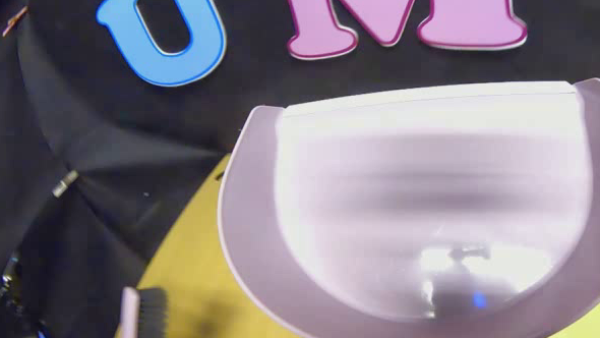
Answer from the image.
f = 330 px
Looking at this photo, what's the depth of the pale glossy pan seen at (429, 205)?
A. 4 inches
B. 2 inches
C. 6 inches
D. 10 inches
C
Looking at this photo, what's the depth of the spot at pixel (418, 223)?
A. 6 inches
B. 2 inches
C. 10 inches
D. 4 inches
A
Looking at this photo, what's the depth of the spot at pixel (545, 138)?
A. 5 inches
B. 8 inches
A
Looking at this photo, what's the depth of the spot at pixel (377, 48)?
A. 37 inches
B. 19 inches
B
Looking at this photo, what's the depth of the spot at pixel (332, 42)?
A. 39 inches
B. 151 inches
C. 76 inches
D. 20 inches
D
